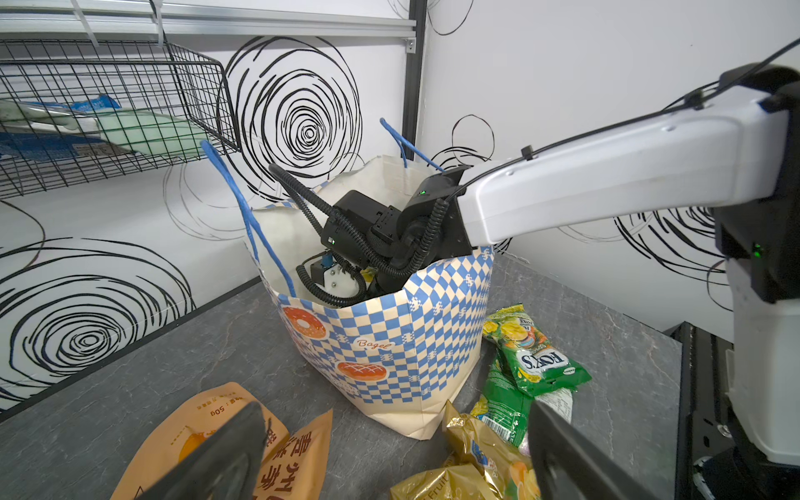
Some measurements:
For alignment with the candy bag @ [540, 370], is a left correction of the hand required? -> no
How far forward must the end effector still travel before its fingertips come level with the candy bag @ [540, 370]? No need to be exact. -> Along the gripper's pointing direction, the candy bag @ [540, 370] lies ahead of the fingertips by 236 millimetres.
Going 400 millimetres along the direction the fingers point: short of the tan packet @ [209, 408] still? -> no
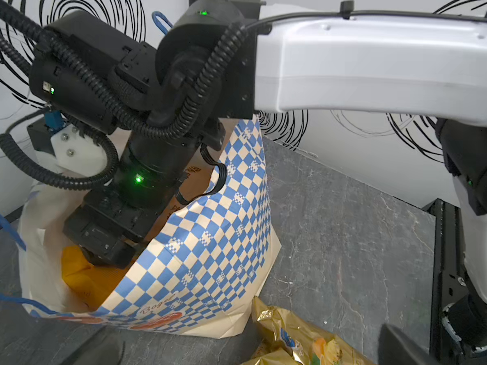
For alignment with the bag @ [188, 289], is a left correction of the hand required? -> yes
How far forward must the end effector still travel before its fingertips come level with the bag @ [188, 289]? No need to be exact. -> Along the gripper's pointing direction, the bag @ [188, 289] lies ahead of the fingertips by 121 millimetres.
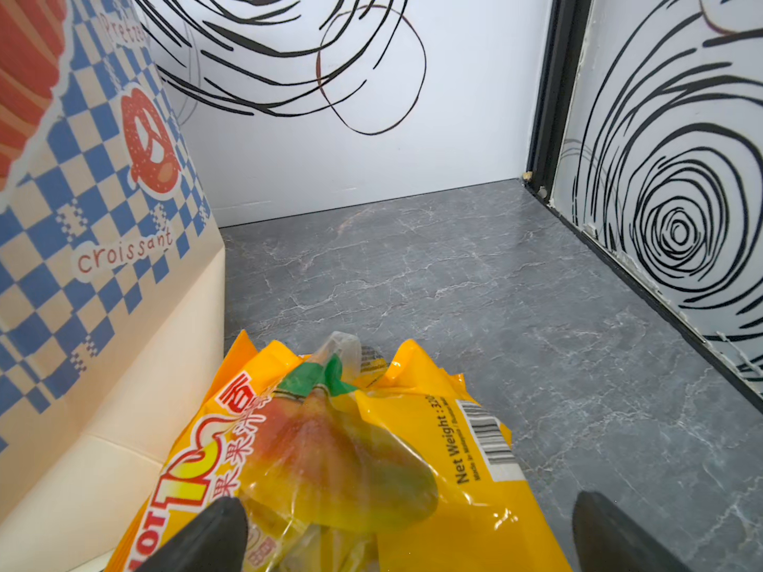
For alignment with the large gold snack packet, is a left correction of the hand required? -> yes
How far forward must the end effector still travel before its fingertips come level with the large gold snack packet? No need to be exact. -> Along the gripper's pointing direction, the large gold snack packet lies ahead of the fingertips by 29 millimetres.
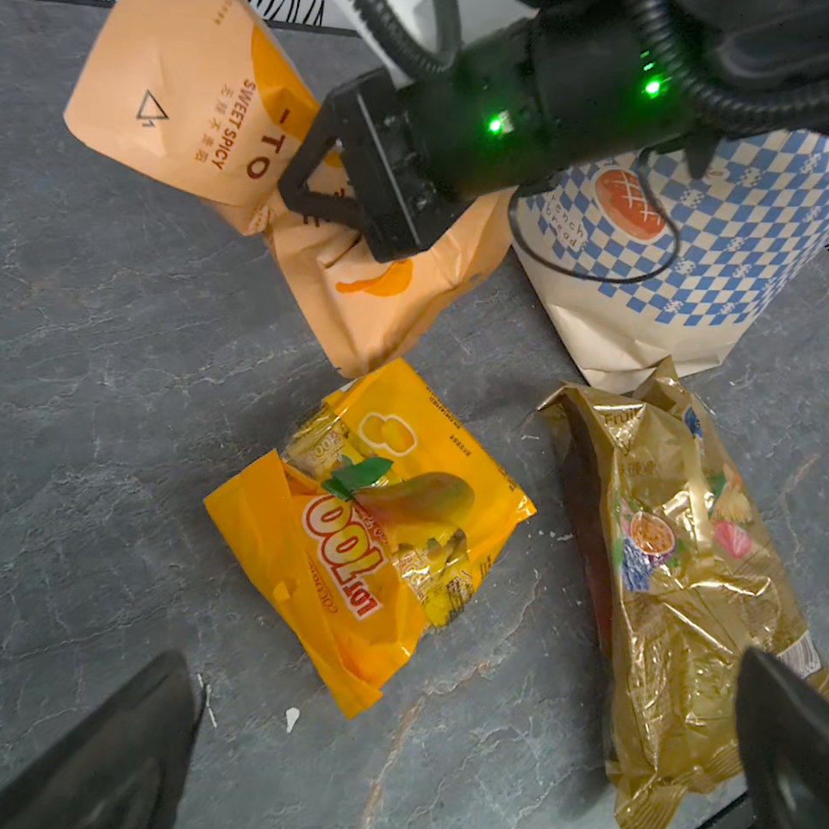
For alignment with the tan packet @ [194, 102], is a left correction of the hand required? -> yes
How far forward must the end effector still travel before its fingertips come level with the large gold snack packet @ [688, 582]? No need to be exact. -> Along the gripper's pointing direction, the large gold snack packet @ [688, 582] lies ahead of the fingertips by 199 millimetres.
